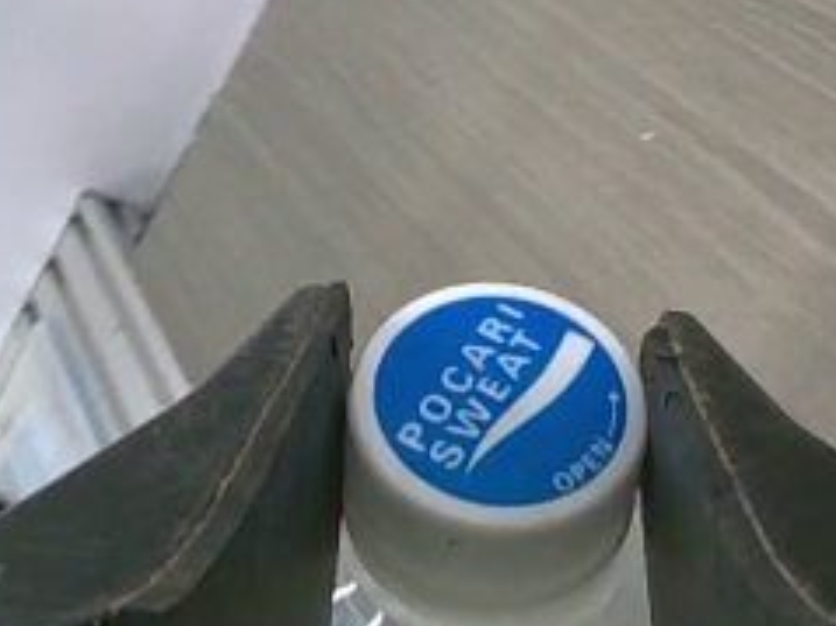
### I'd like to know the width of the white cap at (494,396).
2.6cm

